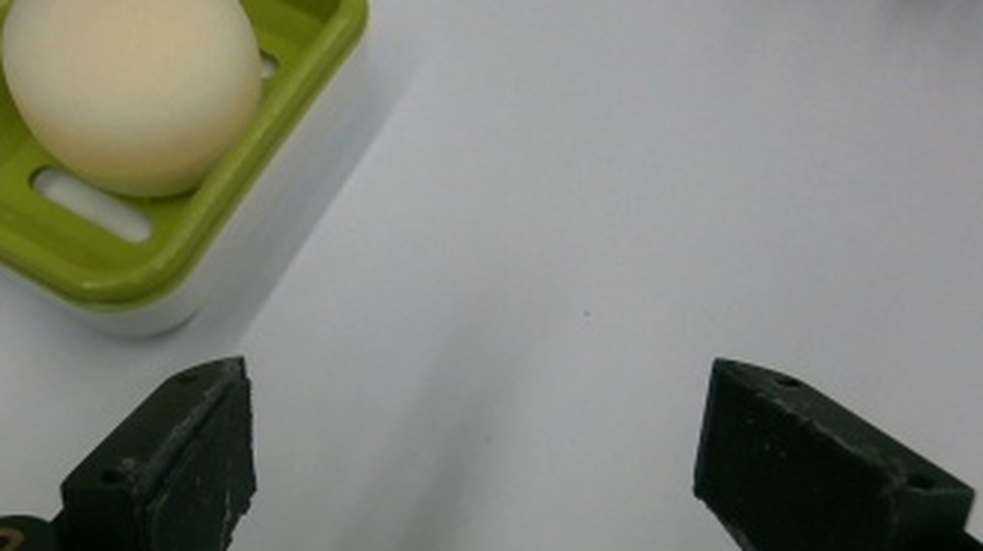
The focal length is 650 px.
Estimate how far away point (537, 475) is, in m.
0.188
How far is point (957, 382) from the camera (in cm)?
21.0
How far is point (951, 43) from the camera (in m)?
0.254
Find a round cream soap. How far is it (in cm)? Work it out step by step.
Location: (132, 90)
Edges: (13, 98), (260, 98)
Span in the image = 260 − 13 = 247 px
True span ≈ 6.4 cm
Depth = focal length × true span ÷ span in the image = 650 × 6.4 ÷ 247 = 16.8 cm
